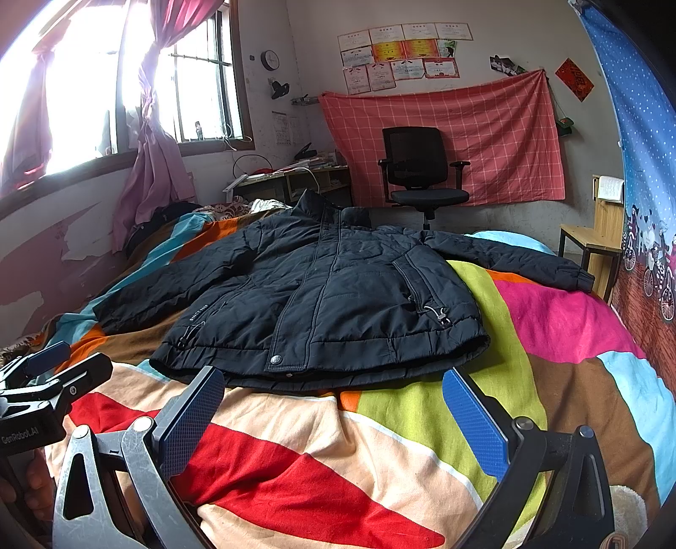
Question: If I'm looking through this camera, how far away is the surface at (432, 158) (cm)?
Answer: 154 centimetres.

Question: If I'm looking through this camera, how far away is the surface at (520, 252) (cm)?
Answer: 54 centimetres.

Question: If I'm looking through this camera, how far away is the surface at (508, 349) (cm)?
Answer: 32 centimetres.

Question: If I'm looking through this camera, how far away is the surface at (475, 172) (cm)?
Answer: 155 centimetres.

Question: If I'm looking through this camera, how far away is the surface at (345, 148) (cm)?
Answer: 182 centimetres.

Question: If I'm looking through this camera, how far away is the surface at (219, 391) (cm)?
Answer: 11 centimetres.

